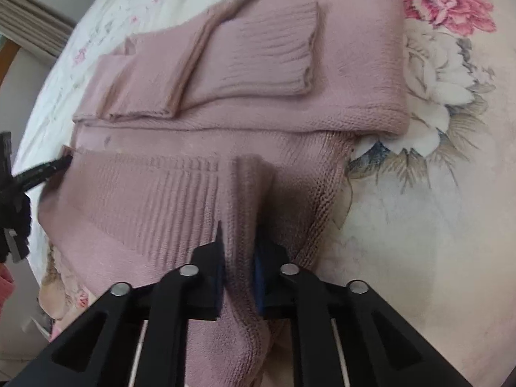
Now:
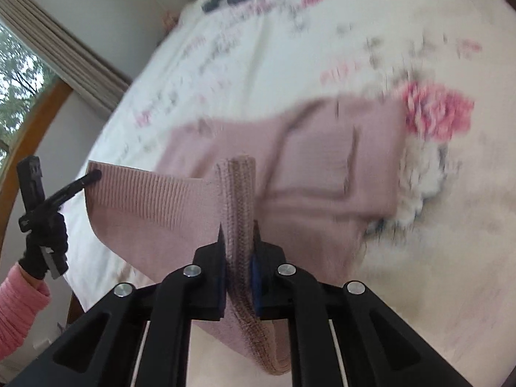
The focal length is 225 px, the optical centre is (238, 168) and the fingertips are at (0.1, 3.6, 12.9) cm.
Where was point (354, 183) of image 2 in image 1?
[323, 76]
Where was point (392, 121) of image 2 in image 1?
out of view
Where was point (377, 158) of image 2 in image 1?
[359, 34]
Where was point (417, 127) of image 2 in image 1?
[419, 13]
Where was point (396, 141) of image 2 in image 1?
[390, 13]
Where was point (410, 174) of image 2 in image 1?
[421, 68]
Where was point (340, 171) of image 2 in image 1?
[298, 58]
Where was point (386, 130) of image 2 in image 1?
out of view
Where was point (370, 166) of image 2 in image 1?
[349, 47]
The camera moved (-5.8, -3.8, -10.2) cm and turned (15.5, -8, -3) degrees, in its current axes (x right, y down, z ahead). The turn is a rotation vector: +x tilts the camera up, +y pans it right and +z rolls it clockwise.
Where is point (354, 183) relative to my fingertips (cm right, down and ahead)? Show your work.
Match in image 1: (323, 76)
Lens distortion: too large to triangulate
Estimated depth: about 22.8 cm
Right of the camera: about 13.0 cm
Down from the camera: about 1.8 cm
From the fingertips = (right, down, depth) - fingertips = (13.0, 1.8, 22.8) - (0.1, 3.6, 12.9) = (12.9, -1.8, 9.9) cm
Between the fingers? no
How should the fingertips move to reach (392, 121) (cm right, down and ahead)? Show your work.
Match in image 1: out of view, so can't triangulate
Estimated depth: about 22.0 cm
Right of the camera: about 18.5 cm
Down from the camera: about -5.6 cm
From the fingertips = (right, down, depth) - fingertips = (18.5, -5.6, 22.0) - (0.1, 3.6, 12.9) = (18.4, -9.2, 9.1) cm
Between the fingers? no
